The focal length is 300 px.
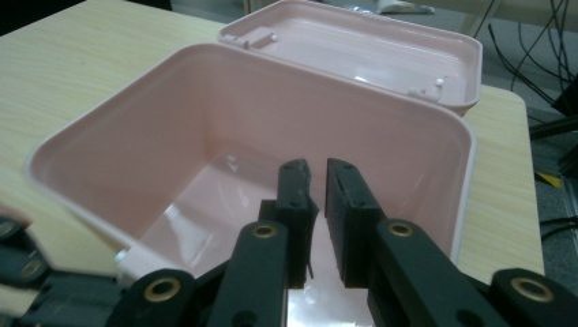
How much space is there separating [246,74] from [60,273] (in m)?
0.178

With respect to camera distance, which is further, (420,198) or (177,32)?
(177,32)

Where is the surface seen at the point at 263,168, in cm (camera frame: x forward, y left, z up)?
(31.4, 2.6, -0.5)

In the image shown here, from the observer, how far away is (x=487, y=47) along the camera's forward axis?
65.11 inches

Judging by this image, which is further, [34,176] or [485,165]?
[485,165]

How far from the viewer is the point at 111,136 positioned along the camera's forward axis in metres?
0.198

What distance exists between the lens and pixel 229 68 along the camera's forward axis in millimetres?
244

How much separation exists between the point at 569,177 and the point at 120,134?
1.441 metres

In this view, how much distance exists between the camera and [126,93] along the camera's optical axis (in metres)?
0.197

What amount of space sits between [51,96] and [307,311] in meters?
0.426

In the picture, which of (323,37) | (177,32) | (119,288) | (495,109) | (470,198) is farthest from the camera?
(177,32)

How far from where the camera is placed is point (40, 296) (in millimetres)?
111

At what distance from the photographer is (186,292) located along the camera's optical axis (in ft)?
0.174

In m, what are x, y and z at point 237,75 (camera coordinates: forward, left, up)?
(0.245, 0.042, 0.073)

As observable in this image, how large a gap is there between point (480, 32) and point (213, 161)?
1.498 m

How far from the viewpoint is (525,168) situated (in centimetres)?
32.1

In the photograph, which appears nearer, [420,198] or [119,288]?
[119,288]

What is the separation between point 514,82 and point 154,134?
1.770 meters

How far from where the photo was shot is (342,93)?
0.693 ft

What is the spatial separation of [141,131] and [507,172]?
36.1cm

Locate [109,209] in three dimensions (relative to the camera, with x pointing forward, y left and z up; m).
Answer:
(0.215, 0.131, -0.033)

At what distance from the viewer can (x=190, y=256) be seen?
252mm

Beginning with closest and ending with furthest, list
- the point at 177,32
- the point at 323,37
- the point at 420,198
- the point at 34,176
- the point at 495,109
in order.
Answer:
1. the point at 34,176
2. the point at 420,198
3. the point at 323,37
4. the point at 495,109
5. the point at 177,32
